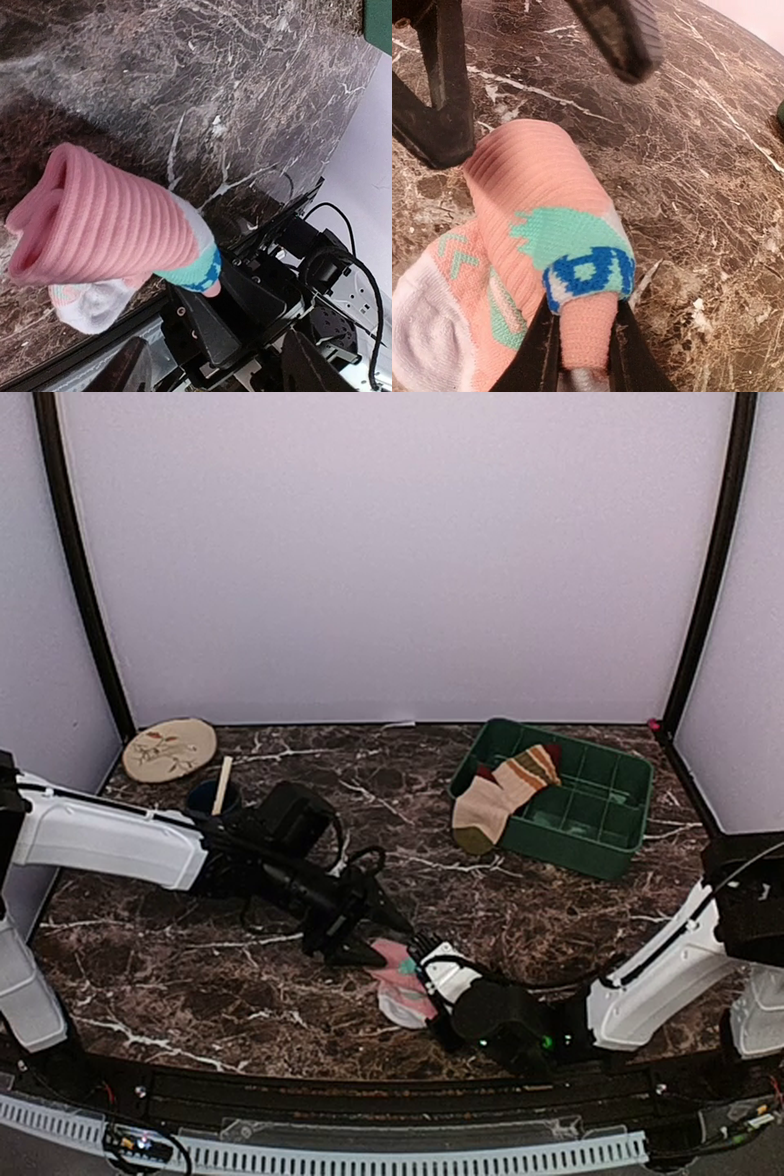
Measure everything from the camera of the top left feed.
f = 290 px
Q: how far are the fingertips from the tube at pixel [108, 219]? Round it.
The separation between the fingertips and the tube at pixel [108, 219] measures 6 centimetres.
